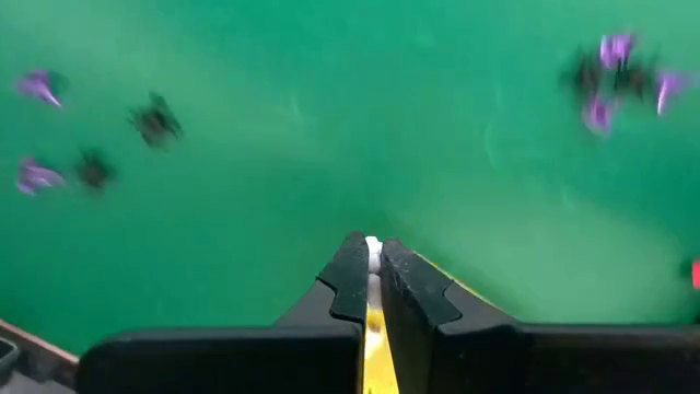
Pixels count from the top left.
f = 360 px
The depth of the spot at pixel <35, 294> is 25 cm.
Between the spot at pixel <499, 347> and the spot at pixel <183, 253>, the distance is 24 cm.
Comparing the spot at pixel <499, 347> with the spot at pixel <182, 228>, the nearer to the camera is the spot at pixel <499, 347>.
Measured from the camera, the spot at pixel <611, 173> is 23 cm away.
By my estimate, the spot at pixel <183, 253> is 24 cm from the camera.
